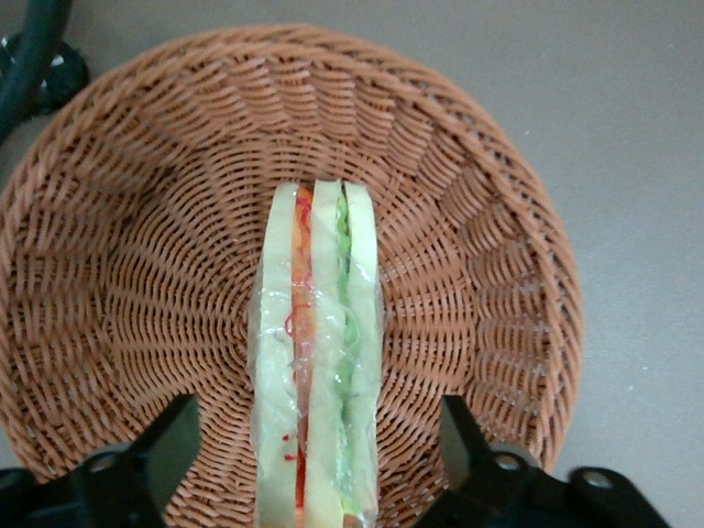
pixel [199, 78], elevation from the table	50 millimetres.
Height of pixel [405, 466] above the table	19 millimetres.
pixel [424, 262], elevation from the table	19 millimetres.
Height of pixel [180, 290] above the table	17 millimetres.
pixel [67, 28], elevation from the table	0 millimetres.
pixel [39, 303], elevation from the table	39 millimetres.
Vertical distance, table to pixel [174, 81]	51 millimetres.
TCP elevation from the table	94 millimetres.
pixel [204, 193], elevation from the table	17 millimetres.
